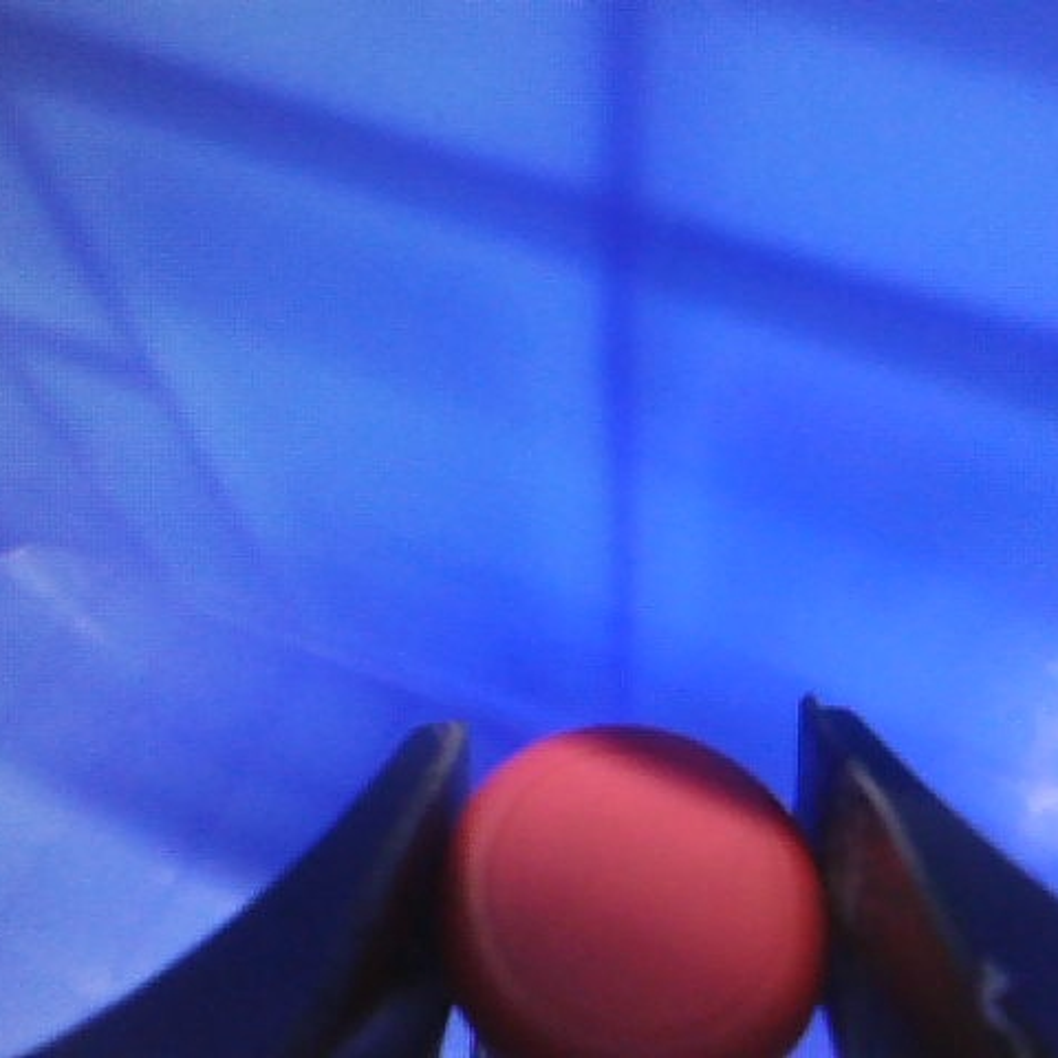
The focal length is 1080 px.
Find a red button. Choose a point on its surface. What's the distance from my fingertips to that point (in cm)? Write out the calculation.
Where the fingertips would meet: at (640, 802), depth ~ 11.7 cm
Red button: at (635, 913), depth ~ 9.6 cm
Ahead = object depth - fingertip depth = 9.6 - 11.7 = -2.1 cm
Right of the fingertips ~ -0.1 cm
Down from the fingertips ~ 0.4 cm
Straight-line distance = sqrt(ahead**2 + right**2 + down**2) = sqrt((-2.1)**2 + (-0.1)**2 + 0.4**2) = 2.1 cm
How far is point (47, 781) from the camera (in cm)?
18.4
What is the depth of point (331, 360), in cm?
12.3
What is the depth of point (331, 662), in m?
0.194
